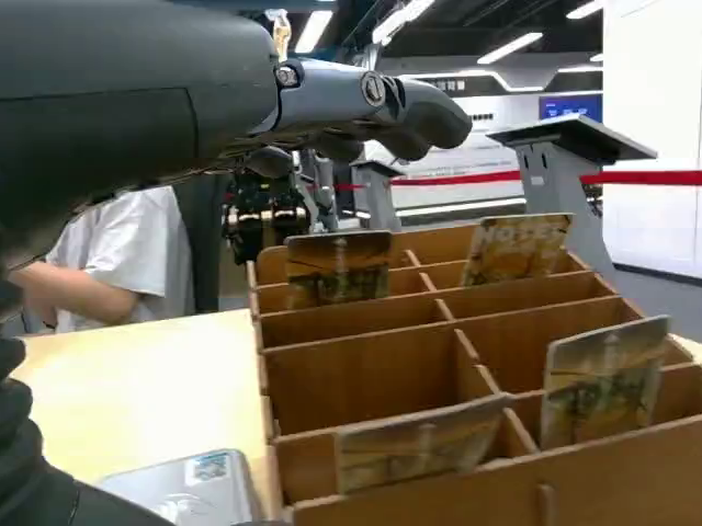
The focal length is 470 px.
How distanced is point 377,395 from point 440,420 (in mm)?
100

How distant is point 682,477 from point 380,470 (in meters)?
0.12

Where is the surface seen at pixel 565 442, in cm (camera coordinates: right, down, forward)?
(8.9, 7.4, 19.4)

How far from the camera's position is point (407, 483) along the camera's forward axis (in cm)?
16.1

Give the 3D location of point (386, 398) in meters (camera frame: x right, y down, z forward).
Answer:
(0.018, 0.068, 0.236)

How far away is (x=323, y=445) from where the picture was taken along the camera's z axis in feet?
0.59

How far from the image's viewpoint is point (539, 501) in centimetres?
17.2

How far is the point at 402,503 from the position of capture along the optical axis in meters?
0.16

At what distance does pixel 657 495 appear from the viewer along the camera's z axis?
181 millimetres

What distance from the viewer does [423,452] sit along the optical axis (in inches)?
5.90

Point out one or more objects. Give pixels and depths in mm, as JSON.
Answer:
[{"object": "card", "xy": [418, 439], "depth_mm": 143}]

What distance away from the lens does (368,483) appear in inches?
6.21

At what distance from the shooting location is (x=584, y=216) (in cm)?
154.0
